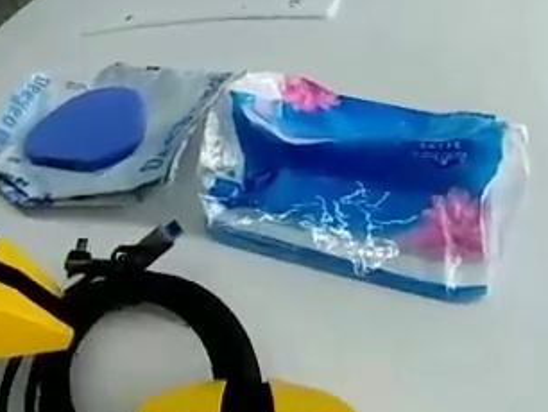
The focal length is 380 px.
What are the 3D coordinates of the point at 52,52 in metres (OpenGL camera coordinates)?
(-0.260, 0.187, -0.370)

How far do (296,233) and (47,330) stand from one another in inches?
4.13

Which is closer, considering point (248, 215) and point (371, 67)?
point (248, 215)

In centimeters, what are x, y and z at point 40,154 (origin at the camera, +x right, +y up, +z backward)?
(-15.4, 3.5, -21.5)

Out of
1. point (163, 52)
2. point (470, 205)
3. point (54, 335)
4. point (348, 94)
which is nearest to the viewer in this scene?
point (54, 335)

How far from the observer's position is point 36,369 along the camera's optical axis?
0.126 metres

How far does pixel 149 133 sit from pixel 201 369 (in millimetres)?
133

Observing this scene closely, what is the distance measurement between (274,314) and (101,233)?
101 millimetres

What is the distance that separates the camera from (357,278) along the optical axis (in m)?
0.146

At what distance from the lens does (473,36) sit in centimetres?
24.8

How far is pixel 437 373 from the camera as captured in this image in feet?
0.386

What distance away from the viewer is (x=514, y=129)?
0.421 ft

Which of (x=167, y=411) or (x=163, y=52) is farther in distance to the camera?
(x=163, y=52)

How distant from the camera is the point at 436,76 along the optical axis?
220 mm

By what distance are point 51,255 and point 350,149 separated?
16.1cm

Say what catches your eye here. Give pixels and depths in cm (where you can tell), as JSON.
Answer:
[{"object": "cable", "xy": [165, 305]}, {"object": "blue tissue pack", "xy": [380, 180], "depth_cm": 15.4}, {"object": "white power strip", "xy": [219, 15], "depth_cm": 32.4}]

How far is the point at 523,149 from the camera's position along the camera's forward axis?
0.125 metres

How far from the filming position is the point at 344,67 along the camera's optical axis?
0.238 m
